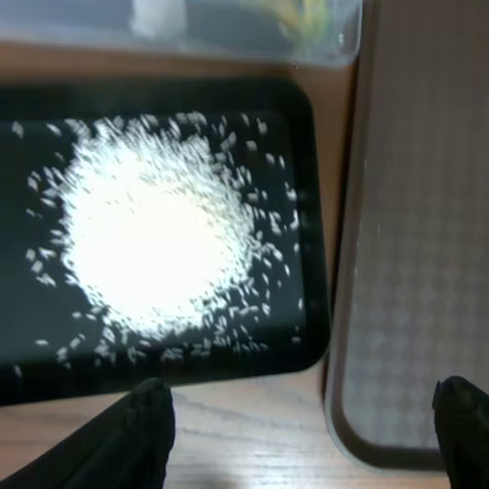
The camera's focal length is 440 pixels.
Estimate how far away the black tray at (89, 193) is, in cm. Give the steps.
Actual span ≈ 20.1 cm
Edge pixels: (85, 83), (97, 393)
Span in pixels = √((97 - 85)² + (393 - 83)²) = 310 px
Depth = focal length × actual span / span in pixels = 440 × 20.1 / 310 = 28.5 cm
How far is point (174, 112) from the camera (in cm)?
30.4
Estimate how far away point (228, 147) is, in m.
0.308
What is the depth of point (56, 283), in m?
0.288
